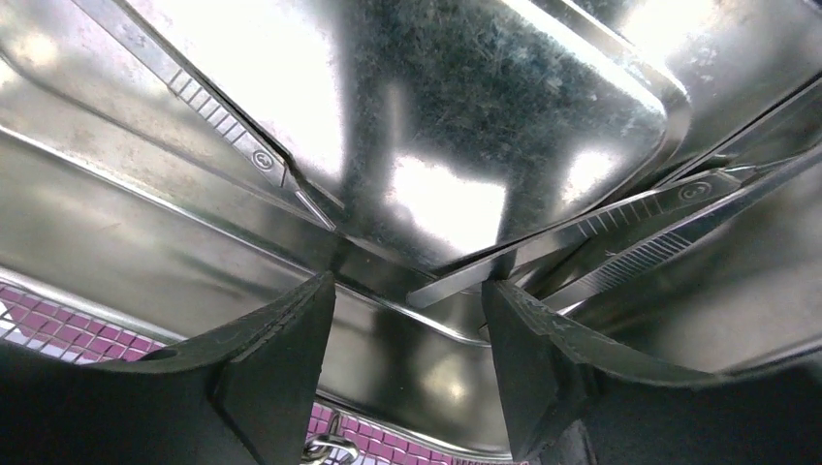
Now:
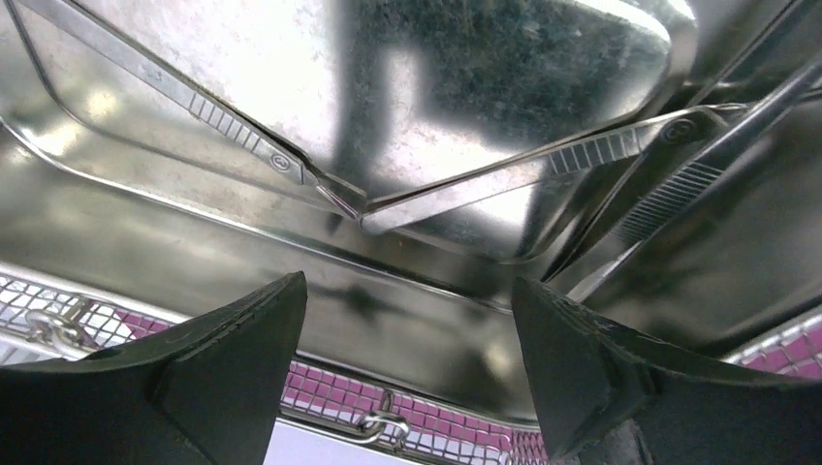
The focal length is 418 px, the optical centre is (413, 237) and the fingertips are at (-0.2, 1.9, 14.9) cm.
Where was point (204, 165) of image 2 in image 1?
[167, 146]
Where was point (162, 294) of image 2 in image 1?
[90, 285]
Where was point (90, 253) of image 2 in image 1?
[3, 226]
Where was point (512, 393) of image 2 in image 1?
[457, 421]
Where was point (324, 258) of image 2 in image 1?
[280, 263]
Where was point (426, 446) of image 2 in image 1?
out of view
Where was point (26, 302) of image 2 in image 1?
out of view
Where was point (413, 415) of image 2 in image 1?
[358, 438]
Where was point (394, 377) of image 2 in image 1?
[339, 395]
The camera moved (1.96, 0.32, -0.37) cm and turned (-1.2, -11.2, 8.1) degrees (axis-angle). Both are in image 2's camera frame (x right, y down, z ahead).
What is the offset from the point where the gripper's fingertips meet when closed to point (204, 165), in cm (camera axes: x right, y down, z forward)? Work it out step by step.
In image 1: (167, 146)
Lens distortion: small
Corrected for the turn = (167, 146) rotated by (1.2, 11.2, -8.1) degrees = (256, 173)
Shift in x = 256 - 204 = 52 px
Pixels from centre = 256 - 413 = -157 px
Depth = (focal length * move right - pixels from centre * move ahead) / shift = (418 * 1.96 - (-157) * (-0.37)) / 52 = (819.28 - 58.09) / 52 = 761.19 / 52 = 14.6 cm
Right of the camera = (x - centre x) * depth / focal length = (204 - 413) * 14.6 / 418 = -7.3 cm
Down from the camera = (y - centre y) * depth / focal length = (165 - 237) * 14.6 / 418 = -2.5 cm
From the fingertips = (right, down, depth) - fingertips = (-7.3, -2.5, 14.6) - (-0.2, 1.9, 14.9) = (-7.1, -4.4, -0.3) cm
Would the fingertips close on that exact spot? no
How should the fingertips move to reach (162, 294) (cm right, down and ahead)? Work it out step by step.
In image 1: (90, 285)
Lens distortion: small
Corrected for the turn = (90, 285) rotated by (1.2, 11.2, -8.1) degrees = (213, 306)
Shift in x = 213 - 162 = 51 px
Pixels from centre = 213 - 413 = -200 px
Depth = (focal length * move right - pixels from centre * move ahead) / shift = (418 * 1.96 - (-200) * (-0.37)) / 51 = (819.28 - 74) / 51 = 745.28 / 51 = 14.6 cm
Right of the camera = (x - centre x) * depth / focal length = (162 - 413) * 14.6 / 418 = -8.8 cm
Down from the camera = (y - centre y) * depth / focal length = (294 - 237) * 14.6 / 418 = 2.0 cm
From the fingertips = (right, down, depth) - fingertips = (-8.8, 2.0, 14.6) - (-0.2, 1.9, 14.9) = (-8.6, 0.1, -0.3) cm
Would the fingertips close on that exact spot? no
